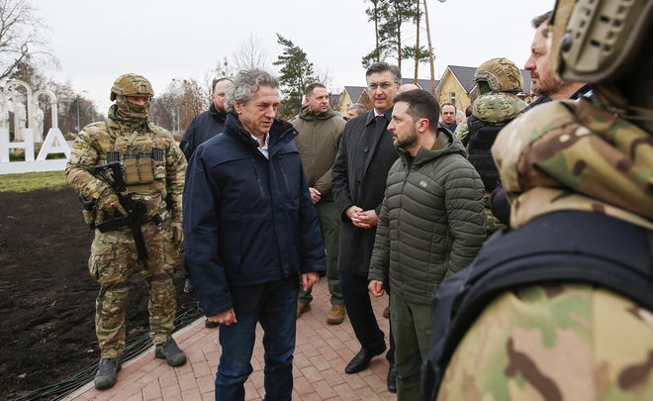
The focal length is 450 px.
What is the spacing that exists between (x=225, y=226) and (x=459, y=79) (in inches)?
1735

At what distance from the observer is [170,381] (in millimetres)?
3688

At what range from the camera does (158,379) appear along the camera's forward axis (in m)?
3.71

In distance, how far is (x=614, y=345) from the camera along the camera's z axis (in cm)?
58

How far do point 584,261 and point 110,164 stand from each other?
3778mm

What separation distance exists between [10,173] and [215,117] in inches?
876

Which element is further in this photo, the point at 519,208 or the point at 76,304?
the point at 76,304

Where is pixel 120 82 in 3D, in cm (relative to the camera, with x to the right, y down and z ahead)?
(-177, -101, 389)

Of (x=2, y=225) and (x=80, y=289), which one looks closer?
(x=80, y=289)

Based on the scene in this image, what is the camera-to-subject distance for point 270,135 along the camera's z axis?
292 centimetres

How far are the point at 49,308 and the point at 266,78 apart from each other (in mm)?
4281

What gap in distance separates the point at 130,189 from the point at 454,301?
376 centimetres

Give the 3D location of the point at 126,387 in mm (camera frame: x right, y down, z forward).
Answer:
(-1596, 1490, 3619)

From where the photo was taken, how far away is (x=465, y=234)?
2533 mm

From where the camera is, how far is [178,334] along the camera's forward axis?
4.58 m

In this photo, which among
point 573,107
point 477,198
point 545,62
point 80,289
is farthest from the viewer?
point 80,289

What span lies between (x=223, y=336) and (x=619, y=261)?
8.33ft

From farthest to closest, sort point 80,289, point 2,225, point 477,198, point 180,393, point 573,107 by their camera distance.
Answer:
1. point 2,225
2. point 80,289
3. point 180,393
4. point 477,198
5. point 573,107

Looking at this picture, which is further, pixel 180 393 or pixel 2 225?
pixel 2 225

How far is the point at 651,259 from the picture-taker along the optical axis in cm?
60

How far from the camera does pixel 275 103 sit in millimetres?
2936

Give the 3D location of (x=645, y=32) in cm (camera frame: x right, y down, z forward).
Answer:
(45, -24, 65)

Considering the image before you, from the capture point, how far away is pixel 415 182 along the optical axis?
272cm
